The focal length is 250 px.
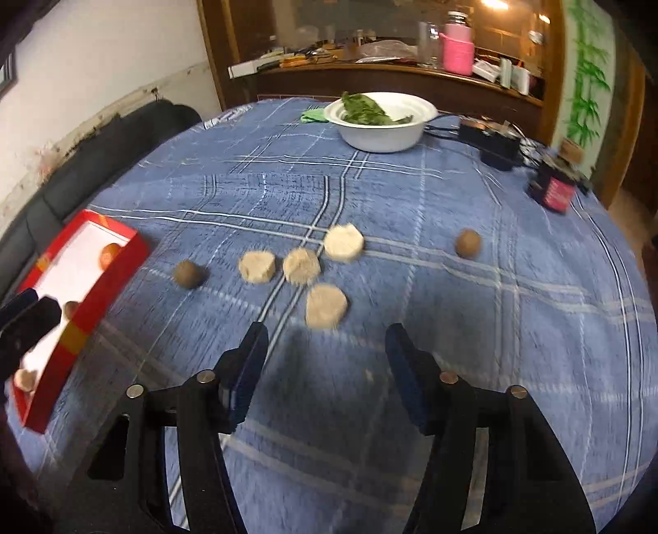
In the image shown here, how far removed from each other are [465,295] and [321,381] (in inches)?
4.33

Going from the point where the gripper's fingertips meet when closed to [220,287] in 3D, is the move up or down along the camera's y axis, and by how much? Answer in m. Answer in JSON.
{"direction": "up", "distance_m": 0.022}

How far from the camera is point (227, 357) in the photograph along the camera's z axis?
88mm

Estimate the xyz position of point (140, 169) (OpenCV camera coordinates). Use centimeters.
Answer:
(-38.6, -20.6, 39.4)

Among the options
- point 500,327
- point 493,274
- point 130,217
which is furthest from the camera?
point 130,217

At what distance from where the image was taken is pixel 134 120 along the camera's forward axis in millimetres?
808

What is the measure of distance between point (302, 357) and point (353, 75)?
2.490ft

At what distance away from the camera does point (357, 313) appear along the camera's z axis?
0.512ft

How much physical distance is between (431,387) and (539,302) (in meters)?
0.142

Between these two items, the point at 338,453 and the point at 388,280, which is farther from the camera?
the point at 388,280

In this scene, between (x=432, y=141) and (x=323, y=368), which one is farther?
(x=432, y=141)

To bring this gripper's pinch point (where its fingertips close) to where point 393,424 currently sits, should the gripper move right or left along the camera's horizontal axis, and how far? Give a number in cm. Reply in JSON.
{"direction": "right", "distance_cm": 3.4}

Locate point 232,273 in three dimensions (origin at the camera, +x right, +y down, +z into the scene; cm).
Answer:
(-7.2, 0.4, 18.7)

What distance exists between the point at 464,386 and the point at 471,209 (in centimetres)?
16.6

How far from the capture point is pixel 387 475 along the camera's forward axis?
0.298ft

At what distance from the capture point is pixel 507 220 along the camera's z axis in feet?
0.560

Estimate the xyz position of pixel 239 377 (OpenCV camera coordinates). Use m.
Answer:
(-0.029, 0.037, 0.077)

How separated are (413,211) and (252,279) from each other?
0.144m

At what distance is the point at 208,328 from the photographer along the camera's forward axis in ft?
0.515

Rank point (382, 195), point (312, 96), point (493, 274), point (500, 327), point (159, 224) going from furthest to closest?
1. point (312, 96)
2. point (159, 224)
3. point (382, 195)
4. point (493, 274)
5. point (500, 327)

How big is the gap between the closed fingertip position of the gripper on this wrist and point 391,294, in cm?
5.7

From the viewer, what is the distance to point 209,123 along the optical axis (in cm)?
49.7

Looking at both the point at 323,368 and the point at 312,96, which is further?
the point at 312,96

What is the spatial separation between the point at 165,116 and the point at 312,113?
3.406ft

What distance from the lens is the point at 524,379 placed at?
0.107 meters

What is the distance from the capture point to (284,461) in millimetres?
101

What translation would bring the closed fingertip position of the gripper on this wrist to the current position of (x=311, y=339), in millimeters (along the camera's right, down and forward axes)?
(-10, 6, 19)
